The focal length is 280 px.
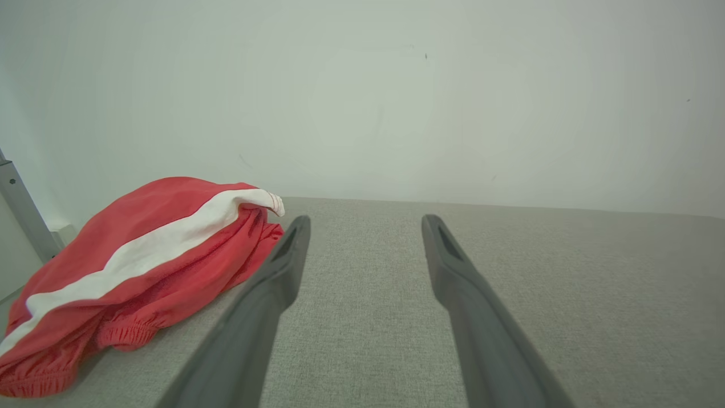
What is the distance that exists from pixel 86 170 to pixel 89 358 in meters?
0.704

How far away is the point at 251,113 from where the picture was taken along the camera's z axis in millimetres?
608

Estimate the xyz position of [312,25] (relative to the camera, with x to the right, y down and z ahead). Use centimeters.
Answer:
(-9.7, -34.4, 54.0)

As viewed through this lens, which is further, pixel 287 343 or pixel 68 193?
pixel 68 193

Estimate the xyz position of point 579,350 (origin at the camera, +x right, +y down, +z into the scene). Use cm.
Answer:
(18.6, 12.6, 22.5)

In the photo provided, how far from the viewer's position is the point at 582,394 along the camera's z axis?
0.640 ft

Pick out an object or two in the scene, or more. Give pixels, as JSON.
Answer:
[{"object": "grey metal post", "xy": [20, 210]}]

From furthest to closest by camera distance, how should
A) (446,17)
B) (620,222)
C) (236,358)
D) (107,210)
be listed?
(446,17) → (620,222) → (107,210) → (236,358)

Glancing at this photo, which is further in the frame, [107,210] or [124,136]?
[124,136]

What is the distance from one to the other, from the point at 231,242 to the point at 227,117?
1.416 feet

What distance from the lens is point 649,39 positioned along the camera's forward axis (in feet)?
1.675

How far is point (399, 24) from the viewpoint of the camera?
0.531 metres

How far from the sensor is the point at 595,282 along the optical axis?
0.294 m

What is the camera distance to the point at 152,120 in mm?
626

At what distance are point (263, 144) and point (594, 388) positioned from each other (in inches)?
25.87

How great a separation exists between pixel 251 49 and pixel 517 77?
0.534 meters

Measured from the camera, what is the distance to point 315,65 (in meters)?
0.566

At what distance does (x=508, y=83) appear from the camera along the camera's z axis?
0.557 metres
